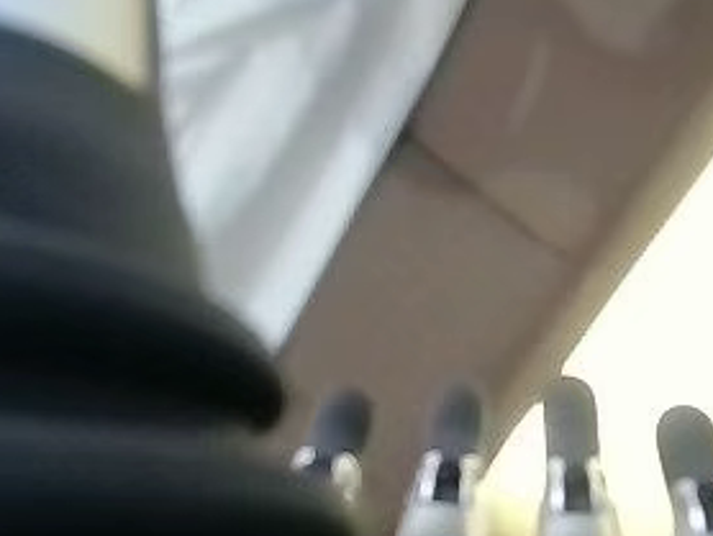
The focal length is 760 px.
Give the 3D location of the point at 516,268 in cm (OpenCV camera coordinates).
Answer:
(9.8, 0.0, 47.0)

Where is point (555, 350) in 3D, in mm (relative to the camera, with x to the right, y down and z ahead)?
(124, 51, 471)

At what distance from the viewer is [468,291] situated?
489 millimetres

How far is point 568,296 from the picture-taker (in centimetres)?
45.2

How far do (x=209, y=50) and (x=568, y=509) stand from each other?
0.38 meters

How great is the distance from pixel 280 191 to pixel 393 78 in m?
0.10

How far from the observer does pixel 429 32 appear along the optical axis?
49.9 centimetres

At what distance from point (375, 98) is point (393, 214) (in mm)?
73

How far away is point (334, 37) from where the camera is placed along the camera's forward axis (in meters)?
0.48

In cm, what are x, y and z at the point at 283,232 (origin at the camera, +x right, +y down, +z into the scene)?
(-4.9, -2.3, 53.7)

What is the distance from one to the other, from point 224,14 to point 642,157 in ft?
0.81

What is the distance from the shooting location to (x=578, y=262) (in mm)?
448

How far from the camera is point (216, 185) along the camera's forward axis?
20.04 inches

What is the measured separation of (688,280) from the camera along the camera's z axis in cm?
53.9

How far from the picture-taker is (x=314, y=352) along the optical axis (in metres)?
0.56

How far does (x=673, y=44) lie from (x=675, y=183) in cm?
7.5

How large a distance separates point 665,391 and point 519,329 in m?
0.16

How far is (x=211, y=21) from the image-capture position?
463 millimetres
